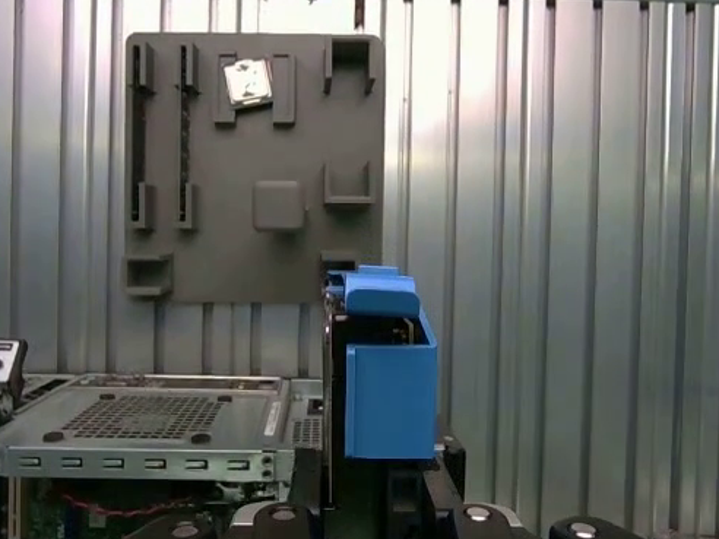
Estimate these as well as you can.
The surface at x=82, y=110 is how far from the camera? 45.7 centimeters.
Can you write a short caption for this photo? A bright blue part held in front of a grey panel and a ribbed metal wall.
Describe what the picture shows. A blue plastic-looking part is in the foreground at the gripper, with a metal chassis to the left and a grey panel with slots and brackets on a corrugated metal wall behind.
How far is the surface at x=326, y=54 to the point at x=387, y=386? 36.9 centimeters.
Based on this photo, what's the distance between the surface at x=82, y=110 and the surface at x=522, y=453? 46.3 centimeters.
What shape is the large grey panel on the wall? It is roughly square with rounded top corners.
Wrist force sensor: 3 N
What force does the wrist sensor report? 3 N
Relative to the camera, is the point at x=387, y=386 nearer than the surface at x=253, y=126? Yep.
